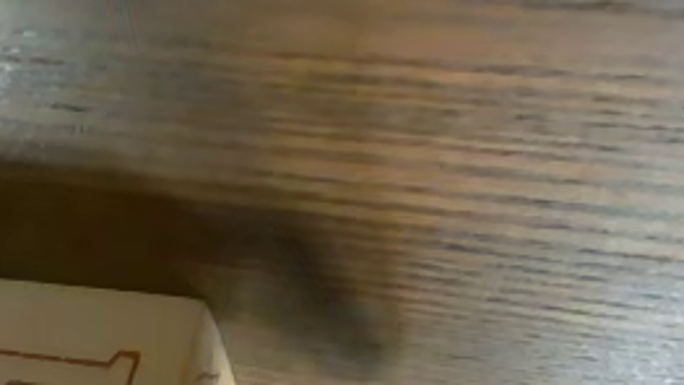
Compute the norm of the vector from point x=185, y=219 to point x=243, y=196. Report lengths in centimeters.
about 0.8 cm
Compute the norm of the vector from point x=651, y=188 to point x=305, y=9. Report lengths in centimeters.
about 3.3 cm
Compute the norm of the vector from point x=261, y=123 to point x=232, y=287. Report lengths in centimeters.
about 2.6 cm
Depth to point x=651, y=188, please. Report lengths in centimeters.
about 7.3 cm
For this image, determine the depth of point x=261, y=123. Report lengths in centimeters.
about 7.3 cm
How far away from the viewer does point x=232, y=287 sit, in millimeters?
about 93 mm
